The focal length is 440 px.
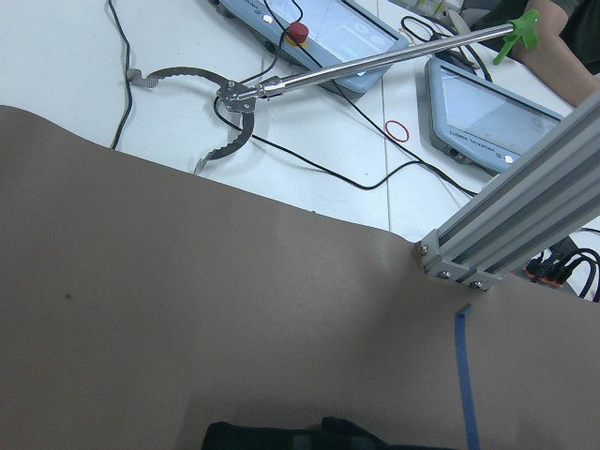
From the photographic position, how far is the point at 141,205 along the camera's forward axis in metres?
0.302

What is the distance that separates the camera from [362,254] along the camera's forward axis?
0.351 meters

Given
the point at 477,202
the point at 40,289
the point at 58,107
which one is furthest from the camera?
the point at 58,107

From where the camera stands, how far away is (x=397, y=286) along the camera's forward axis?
34.7cm

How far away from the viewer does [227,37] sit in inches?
24.54

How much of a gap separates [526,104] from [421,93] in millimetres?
215

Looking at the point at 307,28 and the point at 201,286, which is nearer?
the point at 201,286

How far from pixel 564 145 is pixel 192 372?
25.9 cm

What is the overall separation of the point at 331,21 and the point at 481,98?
0.287 meters

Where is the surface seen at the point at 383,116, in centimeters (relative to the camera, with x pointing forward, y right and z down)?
(66.2, 12.7, -16.8)

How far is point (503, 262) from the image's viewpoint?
1.128 ft

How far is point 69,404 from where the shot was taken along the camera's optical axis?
8.83 inches

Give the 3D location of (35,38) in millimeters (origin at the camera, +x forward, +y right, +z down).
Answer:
(490, -300, -213)

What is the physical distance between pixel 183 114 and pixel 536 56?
32.74 inches

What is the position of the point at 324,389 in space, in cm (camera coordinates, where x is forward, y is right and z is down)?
(28.0, 1.6, 10.4)

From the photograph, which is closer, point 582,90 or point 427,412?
point 427,412

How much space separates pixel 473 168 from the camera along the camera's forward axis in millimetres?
674

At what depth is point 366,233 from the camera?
36.5 cm

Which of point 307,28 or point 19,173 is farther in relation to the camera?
point 307,28

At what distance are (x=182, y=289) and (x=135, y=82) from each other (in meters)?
0.328

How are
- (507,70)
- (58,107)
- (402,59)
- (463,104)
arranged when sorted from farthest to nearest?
1. (507,70)
2. (463,104)
3. (402,59)
4. (58,107)

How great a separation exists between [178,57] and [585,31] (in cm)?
107.0

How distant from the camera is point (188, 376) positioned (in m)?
0.254
